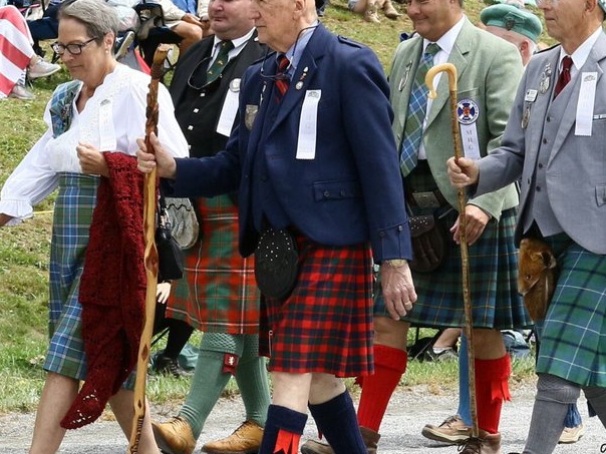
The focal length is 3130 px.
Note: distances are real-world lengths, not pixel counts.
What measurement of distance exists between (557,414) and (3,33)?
54.0ft

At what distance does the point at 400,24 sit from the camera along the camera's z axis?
37.9 m

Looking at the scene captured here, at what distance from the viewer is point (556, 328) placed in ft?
36.6

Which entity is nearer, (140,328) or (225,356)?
(140,328)

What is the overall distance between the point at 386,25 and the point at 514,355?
17445 millimetres

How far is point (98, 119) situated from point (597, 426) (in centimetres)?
453

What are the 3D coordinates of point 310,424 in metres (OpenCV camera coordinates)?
(0.04, 0.98, 15.49)

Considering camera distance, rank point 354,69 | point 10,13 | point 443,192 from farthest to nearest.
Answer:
point 10,13 > point 443,192 > point 354,69

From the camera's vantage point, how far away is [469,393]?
13894 millimetres

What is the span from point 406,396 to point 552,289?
5653 mm

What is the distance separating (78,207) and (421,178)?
2.01 meters

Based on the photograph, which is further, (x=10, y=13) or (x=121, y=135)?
(x=10, y=13)

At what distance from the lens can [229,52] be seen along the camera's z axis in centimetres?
1364

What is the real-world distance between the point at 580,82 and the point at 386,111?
120 centimetres

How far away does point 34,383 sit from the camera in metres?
17.0

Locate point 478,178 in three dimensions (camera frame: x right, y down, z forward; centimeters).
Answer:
(65, -18, 1155)

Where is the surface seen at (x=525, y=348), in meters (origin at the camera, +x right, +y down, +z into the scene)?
(1.46, 0.80, 20.50)

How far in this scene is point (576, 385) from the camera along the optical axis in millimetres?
11120

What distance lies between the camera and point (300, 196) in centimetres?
1025

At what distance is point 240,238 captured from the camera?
35.5 feet

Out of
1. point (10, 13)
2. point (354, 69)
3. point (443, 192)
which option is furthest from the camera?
point (10, 13)

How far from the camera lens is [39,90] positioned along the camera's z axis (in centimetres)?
2836

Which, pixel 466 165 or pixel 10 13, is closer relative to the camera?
pixel 466 165
